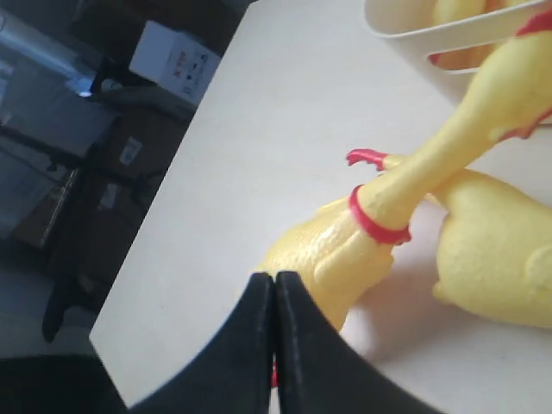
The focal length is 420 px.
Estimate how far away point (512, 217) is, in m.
0.229
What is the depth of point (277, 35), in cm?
73.0
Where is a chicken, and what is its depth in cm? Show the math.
Pixel: (495, 241)
Edges: (491, 178), (491, 318)
Size in the image = 318 - 178 = 140 px
Actual size ~ 8.1 cm
Distance = focal length * actual size / size in the image = 420 * 8.1 / 140 = 24.3 cm
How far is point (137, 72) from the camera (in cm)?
148.8
